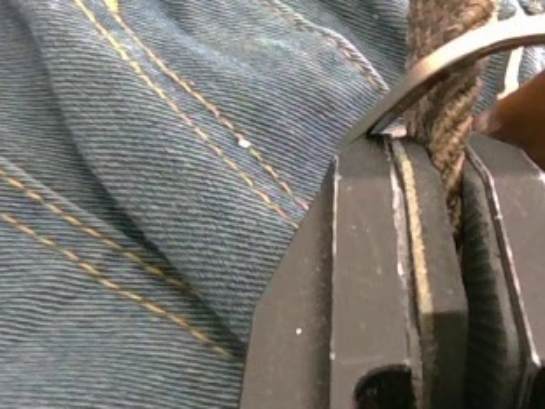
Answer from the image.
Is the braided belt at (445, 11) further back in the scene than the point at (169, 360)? No.
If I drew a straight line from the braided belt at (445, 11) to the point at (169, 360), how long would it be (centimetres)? 6.8 cm.
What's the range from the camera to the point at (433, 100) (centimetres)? 7.8 cm.
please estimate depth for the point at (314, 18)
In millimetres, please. 159 mm.
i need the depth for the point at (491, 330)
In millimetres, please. 60 mm.
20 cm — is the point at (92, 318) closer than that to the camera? Yes.
